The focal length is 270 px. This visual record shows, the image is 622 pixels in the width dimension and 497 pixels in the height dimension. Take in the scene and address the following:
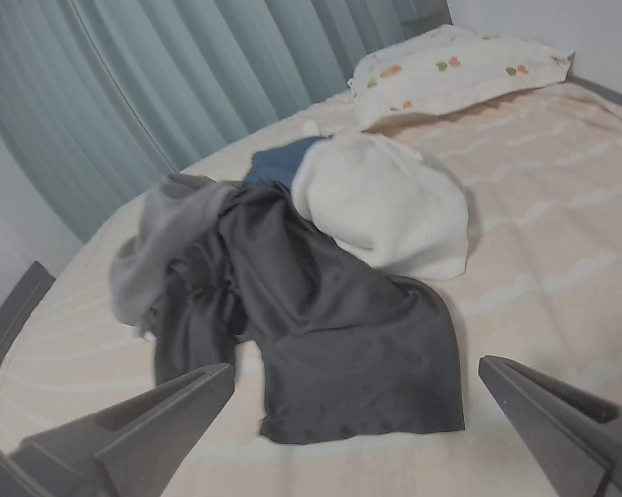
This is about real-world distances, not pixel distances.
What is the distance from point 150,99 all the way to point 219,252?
160.5cm

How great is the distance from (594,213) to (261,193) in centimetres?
32.7

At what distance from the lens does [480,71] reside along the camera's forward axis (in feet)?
1.165

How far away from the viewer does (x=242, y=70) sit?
120.6 cm

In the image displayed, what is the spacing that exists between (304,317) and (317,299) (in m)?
0.019

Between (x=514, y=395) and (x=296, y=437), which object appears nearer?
(x=514, y=395)

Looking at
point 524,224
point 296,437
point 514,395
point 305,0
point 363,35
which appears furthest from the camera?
point 363,35

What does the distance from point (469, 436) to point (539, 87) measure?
542mm

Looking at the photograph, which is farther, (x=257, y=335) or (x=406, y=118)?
(x=406, y=118)

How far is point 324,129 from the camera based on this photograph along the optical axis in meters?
0.655

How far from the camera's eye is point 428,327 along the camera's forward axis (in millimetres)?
170

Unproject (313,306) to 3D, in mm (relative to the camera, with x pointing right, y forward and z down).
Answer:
(1, 222, 48)

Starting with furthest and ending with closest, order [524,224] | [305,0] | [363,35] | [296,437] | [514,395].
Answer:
1. [363,35]
2. [305,0]
3. [524,224]
4. [296,437]
5. [514,395]

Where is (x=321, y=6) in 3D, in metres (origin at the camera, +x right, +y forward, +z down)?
(0.014, 0.971, -1.119)

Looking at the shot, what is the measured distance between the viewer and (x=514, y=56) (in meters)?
0.328

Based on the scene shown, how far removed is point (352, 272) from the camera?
0.710ft

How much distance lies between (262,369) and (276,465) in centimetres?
8.6

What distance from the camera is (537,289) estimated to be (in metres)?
0.159

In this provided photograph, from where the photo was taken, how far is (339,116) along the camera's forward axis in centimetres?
68.9

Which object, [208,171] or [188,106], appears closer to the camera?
[208,171]

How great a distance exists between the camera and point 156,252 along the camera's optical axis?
0.303 m

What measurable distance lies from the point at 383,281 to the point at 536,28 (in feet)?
1.936

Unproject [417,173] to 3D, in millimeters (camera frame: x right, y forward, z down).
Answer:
(95, 225, -67)
